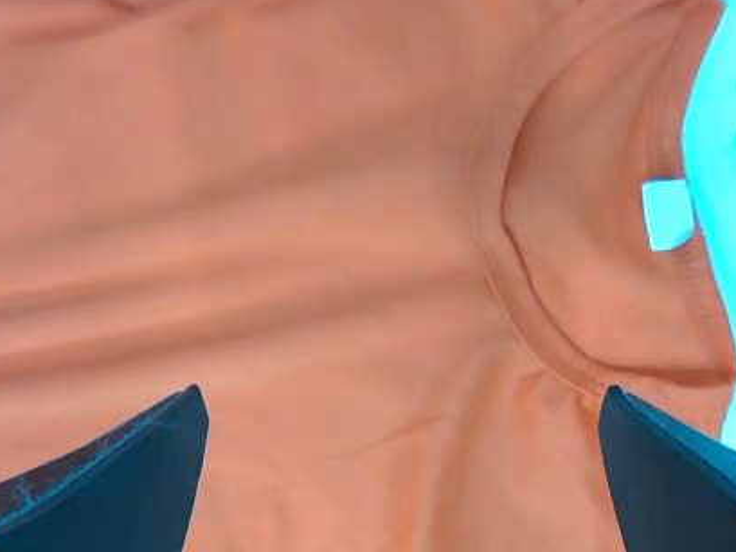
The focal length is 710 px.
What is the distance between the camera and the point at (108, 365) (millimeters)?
~317 mm
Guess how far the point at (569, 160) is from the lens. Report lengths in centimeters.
~27.2 cm
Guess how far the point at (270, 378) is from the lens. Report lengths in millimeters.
~305 mm
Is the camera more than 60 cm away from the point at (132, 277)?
No
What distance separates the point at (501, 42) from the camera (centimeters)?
~27.1 cm
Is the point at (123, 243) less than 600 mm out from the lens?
Yes
